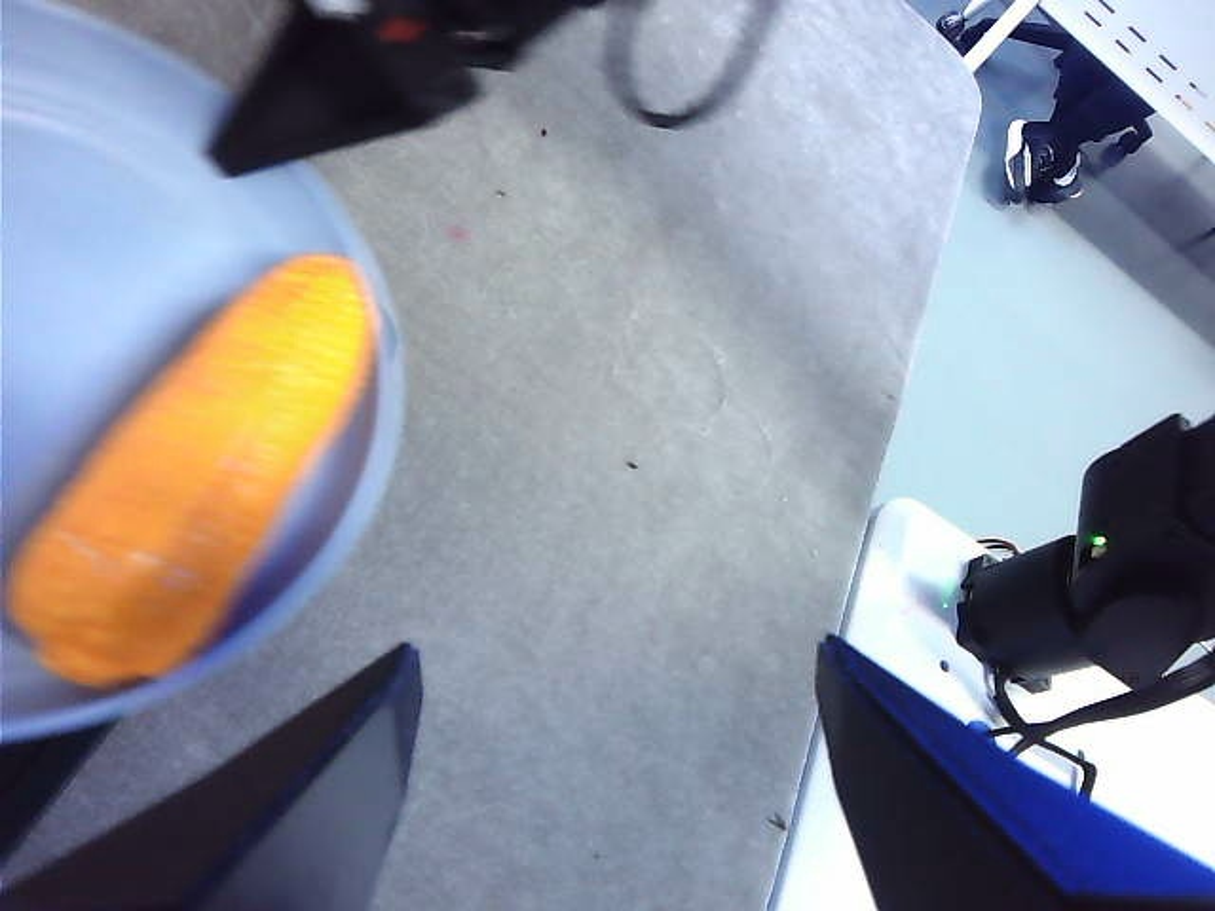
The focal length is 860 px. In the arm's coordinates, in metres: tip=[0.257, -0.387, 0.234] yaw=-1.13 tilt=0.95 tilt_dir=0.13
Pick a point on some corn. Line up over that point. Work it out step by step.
Corn: at (190, 503)
Going straight down, the gripper lands at: (380, 835)
Error right in the image ~ -0.075 m
Error up in the image ~ 0.077 m
Image right, in the arm's axes = (cos(yaw), sin(yaw)) = (cos(-1.13), sin(-1.13)) = (0.427, -0.904)
Image up, in the arm's axes = (-sin(yaw), cos(yaw)) = (0.904, 0.427)
Move = error right * image right + error up * image up = -0.075 * (0.427, -0.904) + 0.077 * (0.904, 0.427) = (0.038, 0.101) m
Target = tip + move = (0.257, -0.387) + (0.038, 0.101) = (0.295, -0.286) m
Length of the move = sqrt(0.038**2 + 0.101**2) = 0.108 m
Lined up before moving (within 0.02 m)? 0.108 >= 0.02, so no
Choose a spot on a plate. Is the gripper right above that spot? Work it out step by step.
Plate: at (114, 228)
Going straight down, the gripper lands at: (380, 835)
Error right in the image ~ -0.124 m
Error up in the image ~ 0.182 m
Image right, in the arm's axes = (cos(yaw), sin(yaw)) = (cos(-1.13), sin(-1.13)) = (0.427, -0.904)
Image up, in the arm's axes = (-sin(yaw), cos(yaw)) = (0.904, 0.427)
Move = error right * image right + error up * image up = -0.124 * (0.427, -0.904) + 0.182 * (0.904, 0.427) = (0.112, 0.190) m
Target = tip + move = (0.257, -0.387) + (0.112, 0.190) = (0.369, -0.197) m
Length of the move = sqrt(0.112**2 + 0.190**2) = 0.221 m
Lined up (within 0.02 m)? 0.221 >= 0.02, so no
